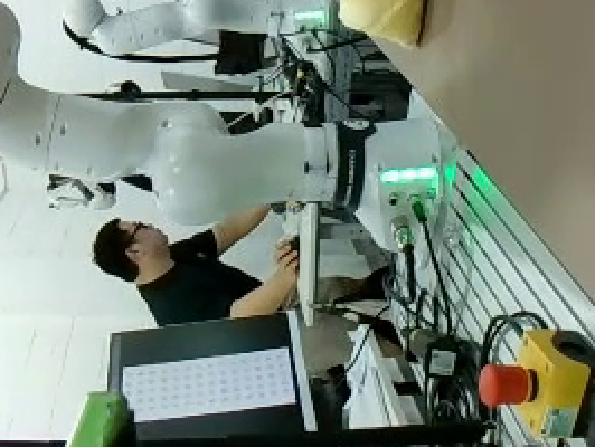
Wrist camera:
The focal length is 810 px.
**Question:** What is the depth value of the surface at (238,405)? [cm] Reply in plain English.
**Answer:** The surface at (238,405) is at a depth of 137.3 centimeters.

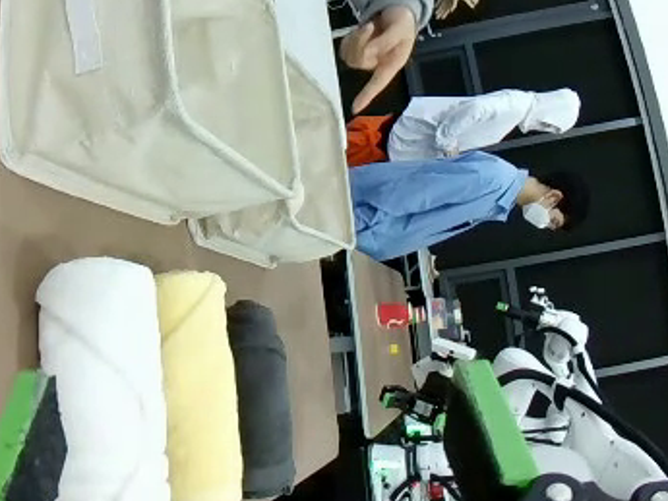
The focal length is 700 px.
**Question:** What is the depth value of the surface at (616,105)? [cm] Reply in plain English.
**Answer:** The surface at (616,105) is at a depth of 400.5 centimeters.

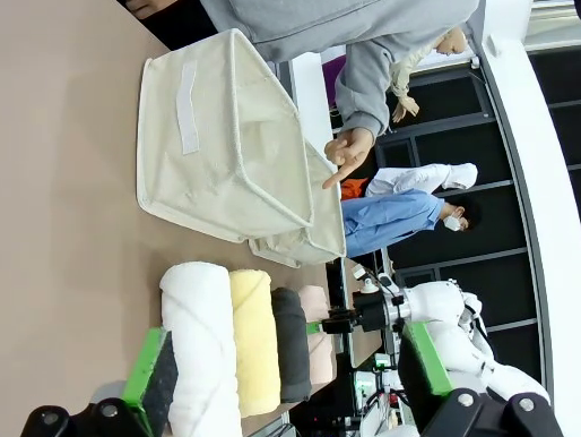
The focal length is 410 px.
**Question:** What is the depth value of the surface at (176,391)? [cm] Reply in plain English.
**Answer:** The surface at (176,391) is at a depth of 40.8 centimeters.

